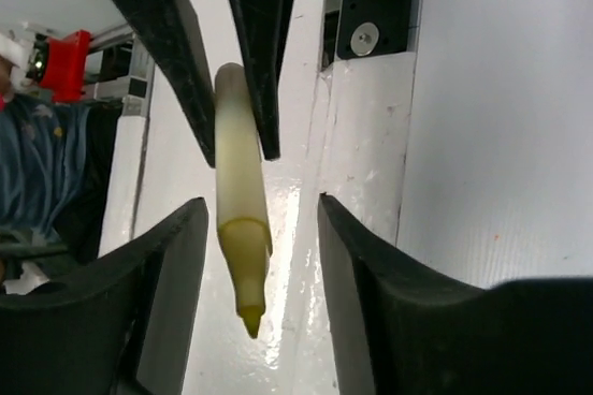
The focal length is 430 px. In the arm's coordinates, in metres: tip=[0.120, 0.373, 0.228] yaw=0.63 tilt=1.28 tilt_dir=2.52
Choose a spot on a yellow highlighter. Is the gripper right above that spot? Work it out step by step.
Yellow highlighter: at (245, 239)
Spot straight below the gripper: (487, 230)
Error right in the picture ≈ 0.025 m (as if seen from straight overhead; perspective puts the point's pixel left of the landing spot)
Error up in the picture ≈ -0.015 m
Picture right, in the arm's axes = (cos(yaw), sin(yaw)) = (cos(0.63), sin(0.63)) = (0.808, 0.589)
Picture up, in the arm's axes = (-sin(yaw), cos(yaw)) = (-0.589, 0.808)
Move = error right × picture right + error up × picture up = 0.025 × (0.808, 0.589) + (-0.015) × (-0.589, 0.808) = (0.029, 0.003) m
Goal = tip + move = (0.120, 0.373) + (0.029, 0.003) = (0.149, 0.376) m
Distance to move = √(0.029² + 0.003²) = 0.029 m
Lined up (within 0.02 m)? 0.029 ≥ 0.02, so no
